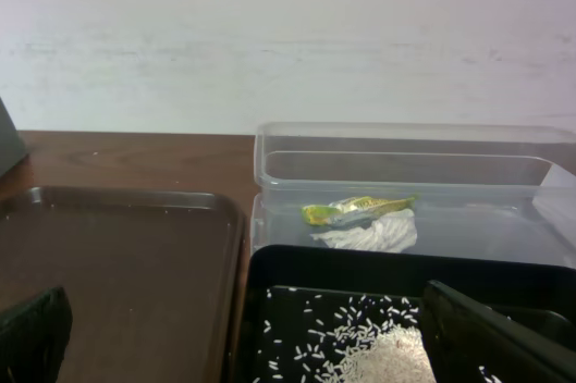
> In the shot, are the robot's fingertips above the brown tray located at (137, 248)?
No.
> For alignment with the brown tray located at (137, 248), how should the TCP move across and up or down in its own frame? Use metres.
Left: 0.105 meters, down: 0.140 meters.
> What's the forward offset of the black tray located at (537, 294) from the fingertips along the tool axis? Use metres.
0.154 meters.
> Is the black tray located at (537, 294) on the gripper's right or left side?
Right.
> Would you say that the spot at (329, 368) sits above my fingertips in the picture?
No.
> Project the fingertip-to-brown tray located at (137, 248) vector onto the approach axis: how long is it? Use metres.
0.233 meters.
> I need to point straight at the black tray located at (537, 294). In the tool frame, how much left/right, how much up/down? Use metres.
Right: 0.244 meters, down: 0.129 meters.
